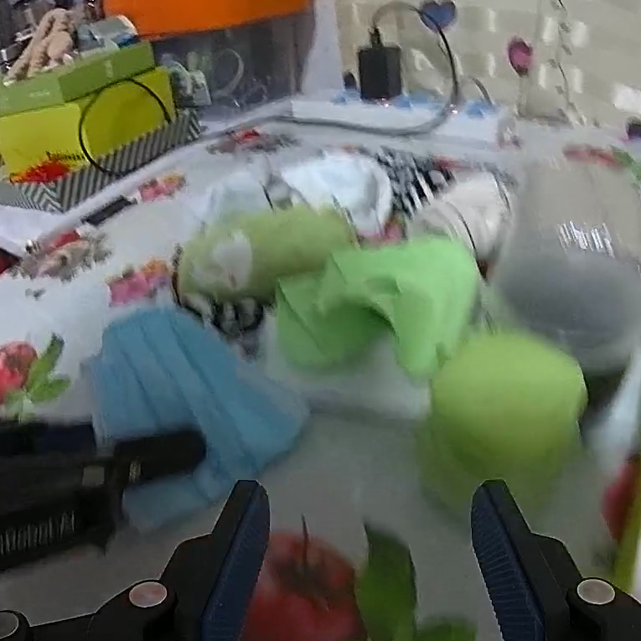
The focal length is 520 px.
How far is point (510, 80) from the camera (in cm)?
55.6
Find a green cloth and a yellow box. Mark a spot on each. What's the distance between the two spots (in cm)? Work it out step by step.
Green cloth: pixel (235, 257), depth ≈ 28.7 cm
Yellow box: pixel (40, 144), depth ≈ 51.9 cm
Offset across the image ≈ 40.4 cm
Depth offset = 51.9 − 28.7 = 23.2 cm
Straight-line distance = √(offset across the image² + depth offset²) = √(40.4² + 23.2²) = 46.6 cm
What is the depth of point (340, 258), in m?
0.25
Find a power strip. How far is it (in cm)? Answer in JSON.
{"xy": [478, 121], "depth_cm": 48.1}
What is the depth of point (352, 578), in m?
0.18
